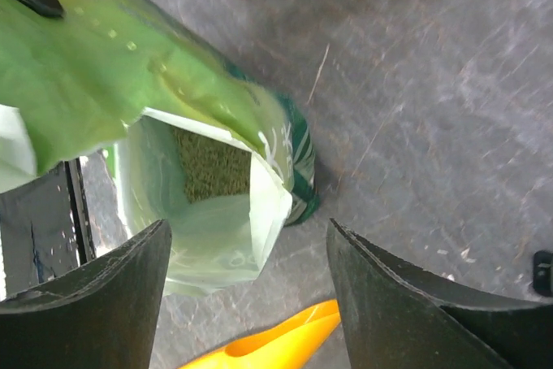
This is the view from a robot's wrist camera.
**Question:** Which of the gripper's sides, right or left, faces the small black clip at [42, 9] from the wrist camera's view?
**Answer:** left

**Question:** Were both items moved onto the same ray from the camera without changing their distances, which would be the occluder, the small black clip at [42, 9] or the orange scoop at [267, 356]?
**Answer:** the small black clip

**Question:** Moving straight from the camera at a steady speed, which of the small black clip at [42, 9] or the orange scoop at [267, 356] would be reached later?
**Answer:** the orange scoop

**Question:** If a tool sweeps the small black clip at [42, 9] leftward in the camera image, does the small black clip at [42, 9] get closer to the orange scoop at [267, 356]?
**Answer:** no

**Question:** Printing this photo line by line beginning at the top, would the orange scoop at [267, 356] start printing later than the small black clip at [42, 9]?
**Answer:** yes

